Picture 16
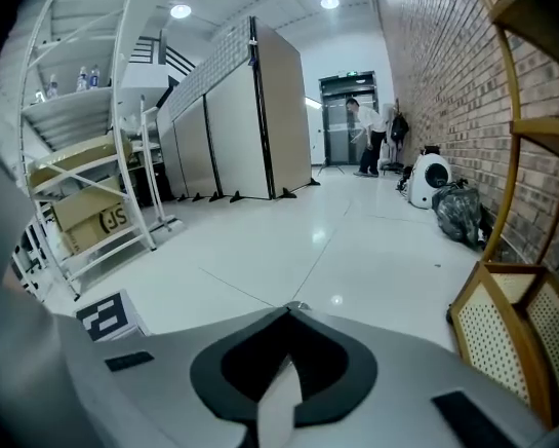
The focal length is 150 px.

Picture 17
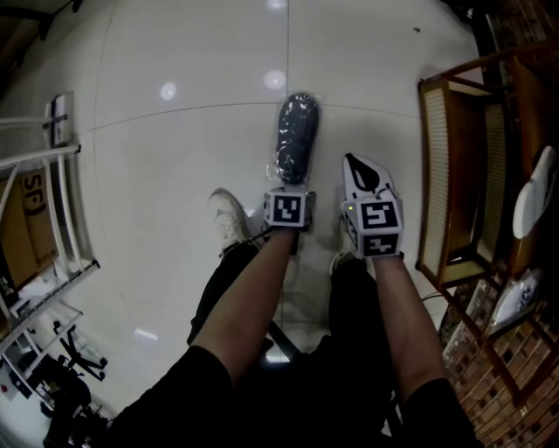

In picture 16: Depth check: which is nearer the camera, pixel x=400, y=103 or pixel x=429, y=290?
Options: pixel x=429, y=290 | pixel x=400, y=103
pixel x=429, y=290
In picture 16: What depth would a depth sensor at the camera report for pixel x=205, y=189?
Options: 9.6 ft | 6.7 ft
6.7 ft
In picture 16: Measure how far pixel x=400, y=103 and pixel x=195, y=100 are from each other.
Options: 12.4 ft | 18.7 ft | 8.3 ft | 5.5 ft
12.4 ft
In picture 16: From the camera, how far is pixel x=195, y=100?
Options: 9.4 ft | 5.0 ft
5.0 ft
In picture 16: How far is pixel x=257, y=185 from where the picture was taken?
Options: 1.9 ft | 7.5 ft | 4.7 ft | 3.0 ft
4.7 ft
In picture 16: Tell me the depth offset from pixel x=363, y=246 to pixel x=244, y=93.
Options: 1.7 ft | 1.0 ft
1.7 ft
